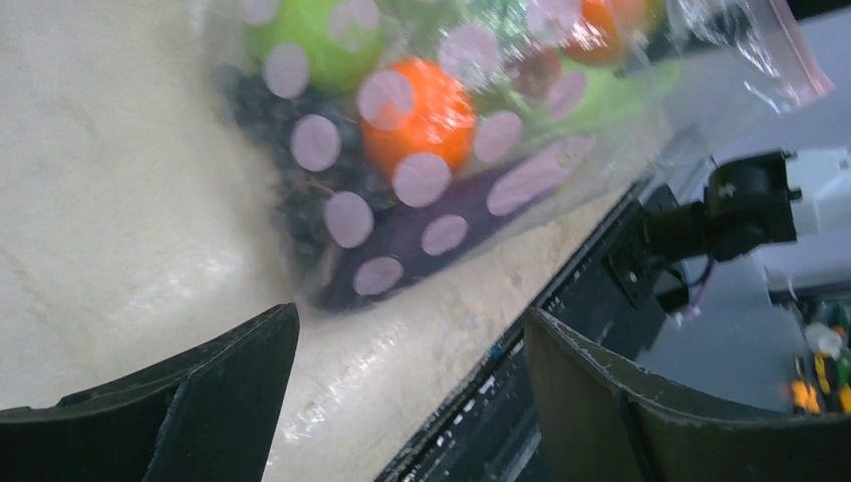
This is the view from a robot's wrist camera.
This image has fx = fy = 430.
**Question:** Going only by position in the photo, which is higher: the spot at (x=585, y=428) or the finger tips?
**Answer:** the finger tips

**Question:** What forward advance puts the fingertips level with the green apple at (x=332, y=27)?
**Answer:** 13.2 cm

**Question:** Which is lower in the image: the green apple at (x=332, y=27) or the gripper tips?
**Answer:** the gripper tips

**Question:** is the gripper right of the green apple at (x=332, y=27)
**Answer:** yes

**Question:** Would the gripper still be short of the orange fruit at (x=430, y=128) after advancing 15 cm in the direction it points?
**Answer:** no

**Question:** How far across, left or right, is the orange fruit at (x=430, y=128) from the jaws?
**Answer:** 0.7 cm right

